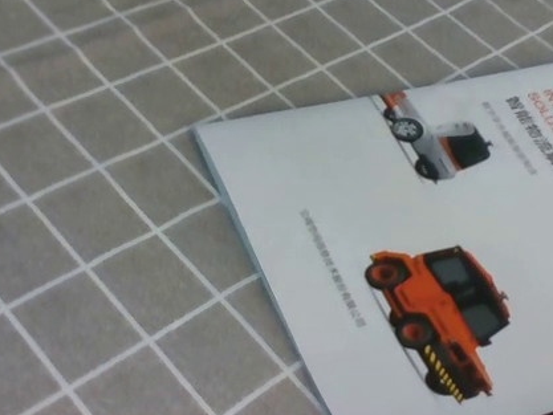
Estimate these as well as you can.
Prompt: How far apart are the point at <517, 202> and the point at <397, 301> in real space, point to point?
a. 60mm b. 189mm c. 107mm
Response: c.

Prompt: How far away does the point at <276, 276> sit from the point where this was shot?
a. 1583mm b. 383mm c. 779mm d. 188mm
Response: b.

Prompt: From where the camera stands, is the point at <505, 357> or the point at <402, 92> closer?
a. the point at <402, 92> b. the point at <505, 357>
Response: b.

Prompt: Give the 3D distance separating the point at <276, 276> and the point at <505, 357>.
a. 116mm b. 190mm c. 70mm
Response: a.

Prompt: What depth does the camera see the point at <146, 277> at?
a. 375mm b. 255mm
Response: a.

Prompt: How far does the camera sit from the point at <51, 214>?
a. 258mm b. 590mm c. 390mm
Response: c.

